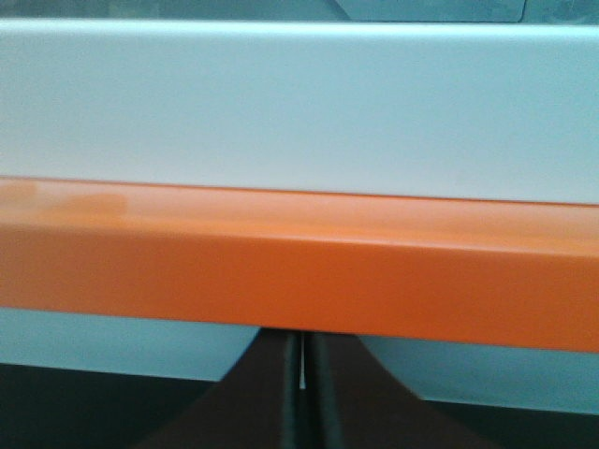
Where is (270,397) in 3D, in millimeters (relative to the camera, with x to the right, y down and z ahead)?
(-5, 29, 72)

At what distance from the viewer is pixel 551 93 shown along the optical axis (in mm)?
97

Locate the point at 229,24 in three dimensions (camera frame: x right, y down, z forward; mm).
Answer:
(-15, -41, 102)

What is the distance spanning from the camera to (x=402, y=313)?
0.09 meters

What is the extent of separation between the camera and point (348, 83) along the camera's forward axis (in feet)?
0.33

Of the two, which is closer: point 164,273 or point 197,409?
point 197,409

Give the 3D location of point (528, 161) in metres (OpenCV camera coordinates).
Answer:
(0.051, -0.011, 0.104)

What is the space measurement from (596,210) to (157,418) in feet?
0.52

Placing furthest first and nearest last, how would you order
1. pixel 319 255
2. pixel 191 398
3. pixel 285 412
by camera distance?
pixel 191 398
pixel 319 255
pixel 285 412

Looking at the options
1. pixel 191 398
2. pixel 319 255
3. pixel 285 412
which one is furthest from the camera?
pixel 191 398

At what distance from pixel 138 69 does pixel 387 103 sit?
0.187 ft

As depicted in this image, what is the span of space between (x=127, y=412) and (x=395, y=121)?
5.87 inches

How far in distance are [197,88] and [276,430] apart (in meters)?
0.07

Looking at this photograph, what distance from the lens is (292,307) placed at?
93 mm

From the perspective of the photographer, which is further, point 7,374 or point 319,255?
point 7,374

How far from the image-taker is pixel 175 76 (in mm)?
106

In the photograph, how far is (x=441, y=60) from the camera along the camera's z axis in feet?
0.32

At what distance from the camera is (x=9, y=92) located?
0.11 m

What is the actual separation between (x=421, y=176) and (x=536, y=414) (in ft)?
0.40

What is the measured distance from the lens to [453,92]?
100 millimetres

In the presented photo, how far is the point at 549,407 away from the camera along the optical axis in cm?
17.2

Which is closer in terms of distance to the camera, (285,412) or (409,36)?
(285,412)

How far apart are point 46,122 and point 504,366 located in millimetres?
164
